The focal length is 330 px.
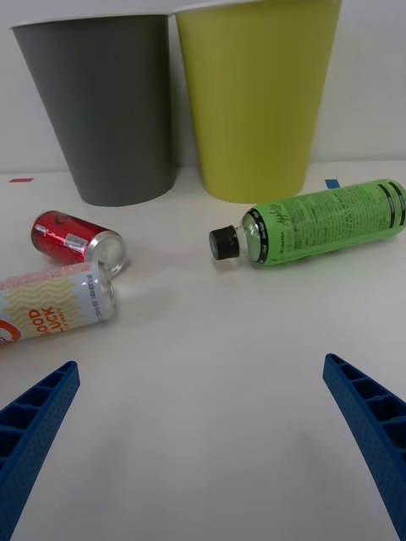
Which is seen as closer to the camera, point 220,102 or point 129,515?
point 129,515

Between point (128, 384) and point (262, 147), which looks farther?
point (262, 147)

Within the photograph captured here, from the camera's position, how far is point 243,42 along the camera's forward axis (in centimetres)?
34.4

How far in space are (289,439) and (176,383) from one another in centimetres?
8.5

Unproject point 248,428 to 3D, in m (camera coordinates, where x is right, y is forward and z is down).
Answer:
(0.029, 0.209, 0.100)

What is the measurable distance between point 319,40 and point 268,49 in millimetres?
62

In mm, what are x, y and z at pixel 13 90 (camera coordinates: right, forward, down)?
(-320, 557, -308)

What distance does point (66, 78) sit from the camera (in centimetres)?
37.7

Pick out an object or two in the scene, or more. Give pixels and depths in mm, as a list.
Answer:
- red can (78,241): 327 mm
- orange can (52,303): 260 mm
- green bottle (325,221): 315 mm

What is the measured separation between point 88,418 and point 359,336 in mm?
211

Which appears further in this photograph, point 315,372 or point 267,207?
point 267,207

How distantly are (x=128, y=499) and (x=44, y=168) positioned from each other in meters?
0.626

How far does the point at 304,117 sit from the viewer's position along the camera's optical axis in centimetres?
41.2

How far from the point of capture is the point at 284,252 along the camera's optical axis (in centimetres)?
31.6

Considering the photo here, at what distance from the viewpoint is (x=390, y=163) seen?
565 mm

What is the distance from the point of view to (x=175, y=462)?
195mm

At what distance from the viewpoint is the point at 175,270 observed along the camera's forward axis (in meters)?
0.355

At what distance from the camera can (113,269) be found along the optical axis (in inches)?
13.49
